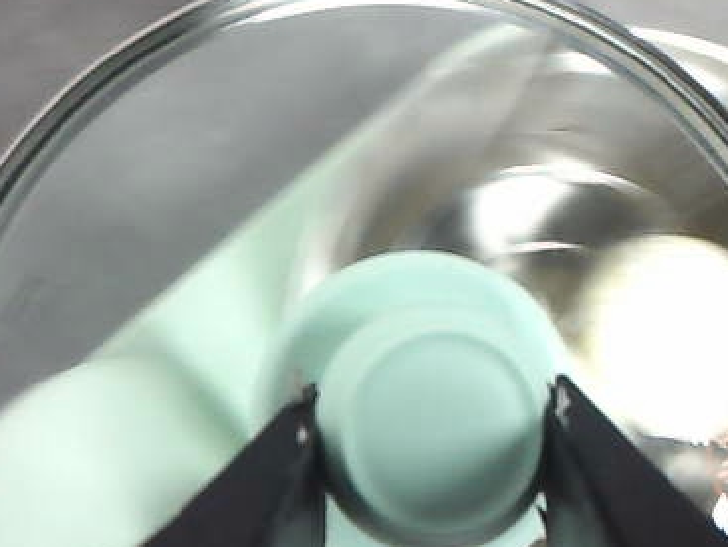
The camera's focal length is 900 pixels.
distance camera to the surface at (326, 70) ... 35.9 centimetres
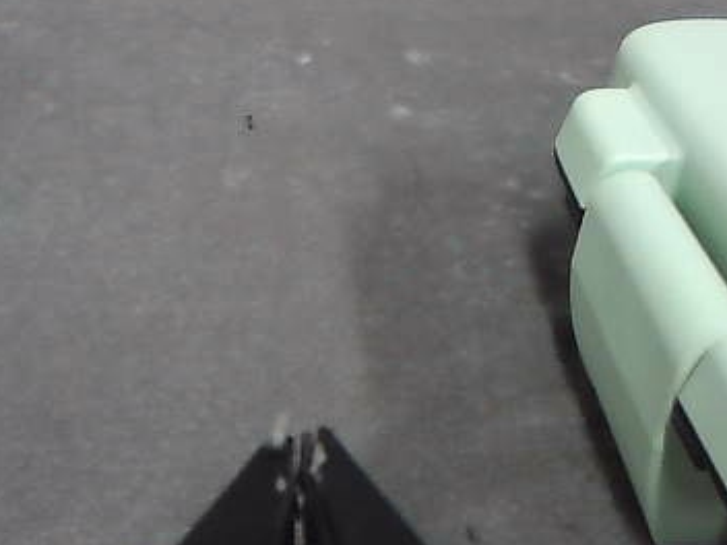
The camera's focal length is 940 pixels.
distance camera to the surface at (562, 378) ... 31.2 centimetres
